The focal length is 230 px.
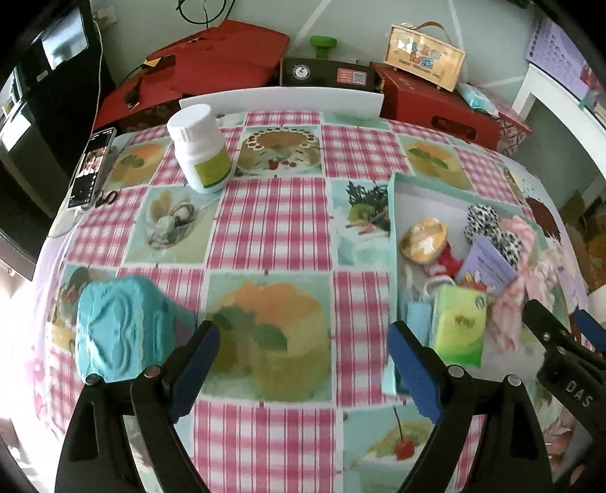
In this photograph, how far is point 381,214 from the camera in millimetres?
245

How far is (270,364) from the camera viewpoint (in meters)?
0.177

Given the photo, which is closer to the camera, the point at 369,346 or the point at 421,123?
the point at 369,346

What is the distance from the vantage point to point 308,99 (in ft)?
1.151

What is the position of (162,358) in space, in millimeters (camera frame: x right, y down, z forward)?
(-79, 55, 106)

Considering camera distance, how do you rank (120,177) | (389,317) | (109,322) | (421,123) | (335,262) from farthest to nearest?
1. (421,123)
2. (120,177)
3. (335,262)
4. (389,317)
5. (109,322)

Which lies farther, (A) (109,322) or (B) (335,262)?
(B) (335,262)

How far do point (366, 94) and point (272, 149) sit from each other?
22.6 cm

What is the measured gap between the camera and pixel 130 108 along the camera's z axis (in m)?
0.339

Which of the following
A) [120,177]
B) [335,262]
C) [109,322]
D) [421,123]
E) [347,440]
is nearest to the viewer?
[109,322]

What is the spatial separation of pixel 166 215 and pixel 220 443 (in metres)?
0.251

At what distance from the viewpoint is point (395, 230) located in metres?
0.198

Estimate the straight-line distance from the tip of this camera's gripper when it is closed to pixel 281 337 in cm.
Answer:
6.5

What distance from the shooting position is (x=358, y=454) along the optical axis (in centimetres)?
13.9

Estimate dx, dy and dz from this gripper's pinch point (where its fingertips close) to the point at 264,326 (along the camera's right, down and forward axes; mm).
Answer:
(-31, 20, 60)

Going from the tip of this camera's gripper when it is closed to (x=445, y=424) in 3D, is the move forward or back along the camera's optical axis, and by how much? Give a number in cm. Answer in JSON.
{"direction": "back", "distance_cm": 8.6}

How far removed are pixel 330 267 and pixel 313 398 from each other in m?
0.118

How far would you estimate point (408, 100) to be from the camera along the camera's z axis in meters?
0.364

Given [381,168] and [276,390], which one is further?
[381,168]

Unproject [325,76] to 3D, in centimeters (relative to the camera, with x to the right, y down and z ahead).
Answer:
(4.2, -33.1, 32.0)

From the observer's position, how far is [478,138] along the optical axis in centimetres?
39.8

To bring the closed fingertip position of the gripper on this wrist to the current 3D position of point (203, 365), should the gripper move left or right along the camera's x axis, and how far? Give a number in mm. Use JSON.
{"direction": "left", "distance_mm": 42}

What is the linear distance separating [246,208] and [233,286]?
92 mm

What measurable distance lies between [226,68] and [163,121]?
0.982 feet

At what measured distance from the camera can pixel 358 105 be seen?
35.6cm

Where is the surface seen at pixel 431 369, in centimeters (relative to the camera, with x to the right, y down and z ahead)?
(4.8, 4.0, 6.9)

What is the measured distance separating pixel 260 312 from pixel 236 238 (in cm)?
8.1
